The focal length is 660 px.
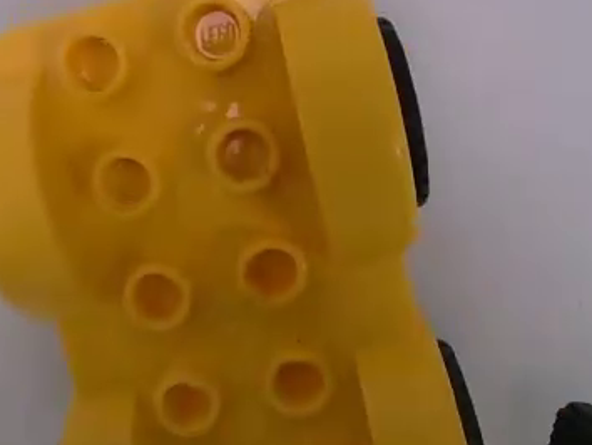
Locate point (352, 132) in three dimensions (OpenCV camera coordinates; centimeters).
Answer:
(0.6, -1.0, 7.7)

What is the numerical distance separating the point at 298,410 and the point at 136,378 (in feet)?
0.074

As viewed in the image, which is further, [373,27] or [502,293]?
[502,293]

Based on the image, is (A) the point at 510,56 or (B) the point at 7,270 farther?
(A) the point at 510,56

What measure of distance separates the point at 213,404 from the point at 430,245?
4.6cm

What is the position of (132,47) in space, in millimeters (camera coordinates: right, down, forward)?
(-21, -23, 82)

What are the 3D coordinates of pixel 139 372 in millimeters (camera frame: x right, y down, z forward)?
(-22, 21, 89)

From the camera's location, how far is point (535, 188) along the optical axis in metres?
0.109

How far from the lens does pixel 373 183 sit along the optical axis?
3.10 inches

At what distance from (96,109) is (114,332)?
3.0 cm

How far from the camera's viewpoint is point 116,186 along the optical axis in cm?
8.5

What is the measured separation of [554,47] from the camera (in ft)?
0.343

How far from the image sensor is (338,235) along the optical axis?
0.081m

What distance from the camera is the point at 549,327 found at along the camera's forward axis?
0.114 metres

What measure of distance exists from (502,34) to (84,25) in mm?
63

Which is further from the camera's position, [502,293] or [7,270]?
[502,293]

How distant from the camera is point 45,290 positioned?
0.267 ft

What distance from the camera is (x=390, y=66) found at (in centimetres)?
7.9

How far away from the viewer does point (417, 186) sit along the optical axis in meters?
0.087
